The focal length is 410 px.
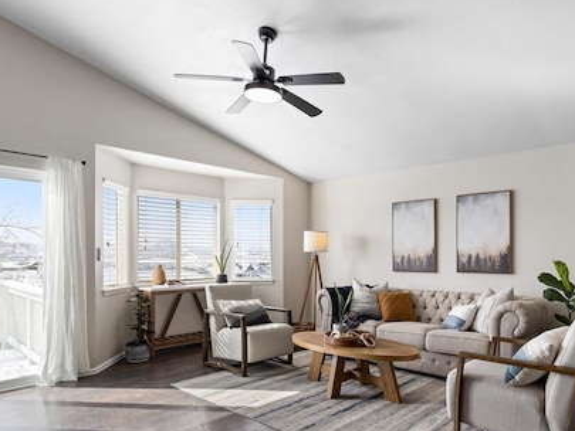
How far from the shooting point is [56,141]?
15.0ft

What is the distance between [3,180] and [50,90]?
1050mm

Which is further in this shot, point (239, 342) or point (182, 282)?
point (182, 282)

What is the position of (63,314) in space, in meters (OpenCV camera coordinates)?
(-2.31, 1.04, 4.34)

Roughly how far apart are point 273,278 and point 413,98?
12.2 feet

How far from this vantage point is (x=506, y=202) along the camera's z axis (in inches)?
185

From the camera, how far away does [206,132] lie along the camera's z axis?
5.89m

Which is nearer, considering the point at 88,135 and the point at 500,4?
the point at 500,4

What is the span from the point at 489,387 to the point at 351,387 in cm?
164

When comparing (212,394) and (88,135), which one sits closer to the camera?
(212,394)

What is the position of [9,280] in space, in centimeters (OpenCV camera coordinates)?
(-281, 68, 433)

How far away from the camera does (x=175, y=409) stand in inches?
137

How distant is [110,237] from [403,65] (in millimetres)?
4217

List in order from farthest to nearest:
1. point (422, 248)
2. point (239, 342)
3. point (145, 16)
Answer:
point (422, 248) → point (239, 342) → point (145, 16)

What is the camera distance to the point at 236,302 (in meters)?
5.02

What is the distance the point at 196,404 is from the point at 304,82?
114 inches

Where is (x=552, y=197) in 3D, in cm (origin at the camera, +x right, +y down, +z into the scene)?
(298, -19, 436)

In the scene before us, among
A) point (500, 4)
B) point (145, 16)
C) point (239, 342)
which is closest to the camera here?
point (500, 4)

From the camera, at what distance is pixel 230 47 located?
395cm

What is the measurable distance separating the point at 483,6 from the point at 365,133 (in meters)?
2.31

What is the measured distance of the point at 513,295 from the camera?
4074 millimetres

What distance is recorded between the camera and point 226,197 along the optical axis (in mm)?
6926

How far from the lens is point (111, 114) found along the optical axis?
16.5 ft
